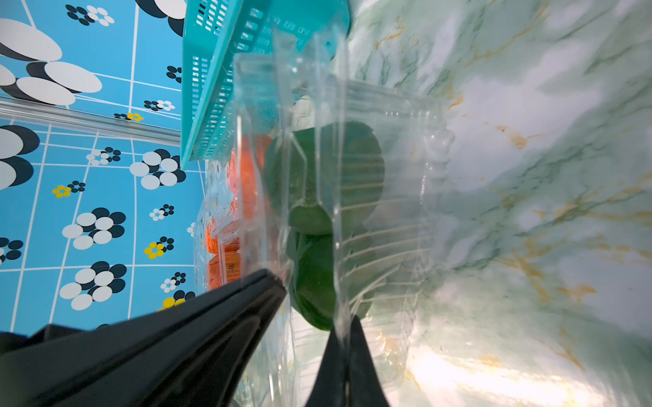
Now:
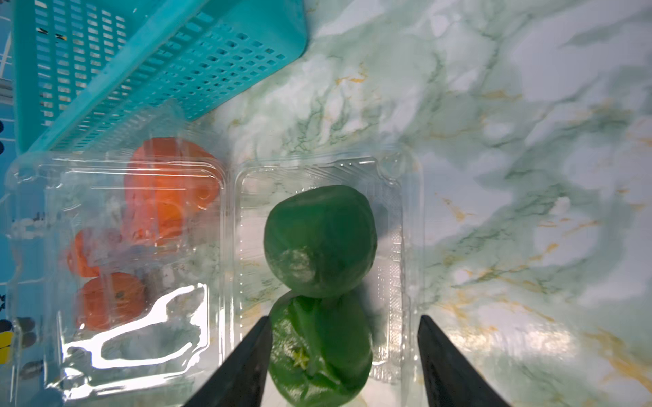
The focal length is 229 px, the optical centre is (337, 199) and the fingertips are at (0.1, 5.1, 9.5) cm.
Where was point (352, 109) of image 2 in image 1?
[391, 66]
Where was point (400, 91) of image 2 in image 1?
[438, 25]
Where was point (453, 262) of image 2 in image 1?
[515, 203]
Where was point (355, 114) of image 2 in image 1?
[394, 69]
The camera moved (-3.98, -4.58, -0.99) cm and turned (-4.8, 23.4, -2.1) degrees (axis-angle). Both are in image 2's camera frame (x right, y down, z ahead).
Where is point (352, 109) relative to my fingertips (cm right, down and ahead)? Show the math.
In image 1: (391, 66)
Lens distortion: small
With the camera's turn undone = (391, 66) rotated by (4.8, -23.4, 2.1) degrees = (302, 42)
Disparity in y = 42 - 109 = -67 px
Pixels from centre = 42 - 199 = -157 px
Depth = (focal length × move down - pixels from centre × move ahead) / disparity = (229 × (-4.58) - (-157) × (-0.99)) / (-67) = (-1048.82 - 155.43) / (-67) = -1204.25 / (-67) = 18.0 cm
Right of the camera ≈ 1.2 cm
Down from the camera ≈ -6.6 cm
From the fingertips = (right, down, depth) - fingertips = (1.2, -6.6, 18.0) - (0.1, 5.1, 9.5) = (1.1, -11.7, 8.5) cm
Is that point where the fingertips would close? no
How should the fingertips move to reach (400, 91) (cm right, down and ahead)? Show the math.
In image 1: (438, 25)
Lens distortion: small
With the camera's turn undone = (438, 25) rotated by (4.8, -23.4, 2.1) degrees = (348, 14)
Disparity in y = 14 - 91 = -77 px
Pixels from centre = 14 - 199 = -185 px
Depth = (focal length × move down - pixels from centre × move ahead) / disparity = (229 × (-4.58) - (-185) × (-0.99)) / (-77) = (-1048.82 - 183.15) / (-77) = -1231.97 / (-77) = 16.0 cm
Right of the camera ≈ 4.4 cm
Down from the camera ≈ -7.0 cm
From the fingertips = (right, down, depth) - fingertips = (4.4, -7.0, 16.0) - (0.1, 5.1, 9.5) = (4.3, -12.1, 6.5) cm
Is that point where the fingertips would close? no
